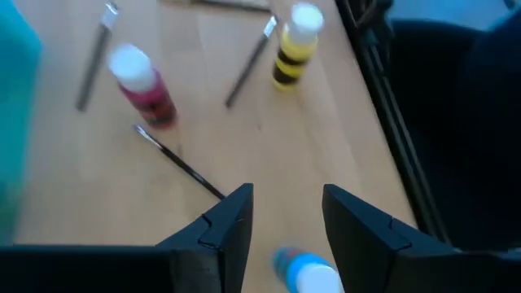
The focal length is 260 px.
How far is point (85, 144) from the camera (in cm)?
26.4
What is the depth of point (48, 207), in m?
0.24
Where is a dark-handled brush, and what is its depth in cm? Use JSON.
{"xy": [164, 149], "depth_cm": 26.8}
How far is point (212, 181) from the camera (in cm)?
27.0
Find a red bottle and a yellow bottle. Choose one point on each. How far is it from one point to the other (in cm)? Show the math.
Red bottle: pixel (140, 80), depth ~ 19.3 cm
Yellow bottle: pixel (299, 40), depth ~ 22.8 cm
Difference in the image plane ~ 12.9 cm
Depth difference = 22.8 - 19.3 = 3.5 cm
Distance = sqrt(difference in the image plane**2 + depth difference**2) = sqrt(12.9**2 + 3.5**2) = 13.4 cm
